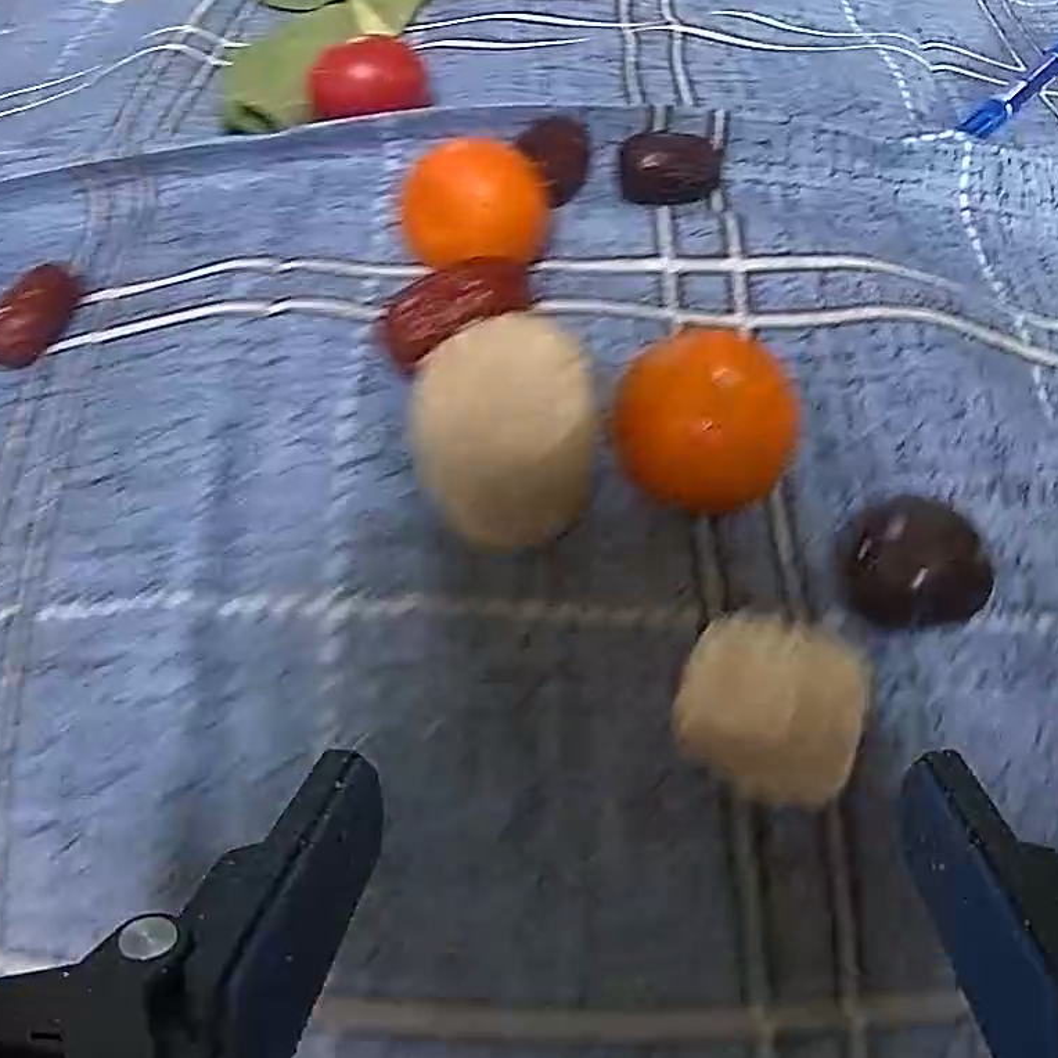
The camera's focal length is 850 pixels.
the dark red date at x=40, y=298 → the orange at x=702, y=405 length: 6 in
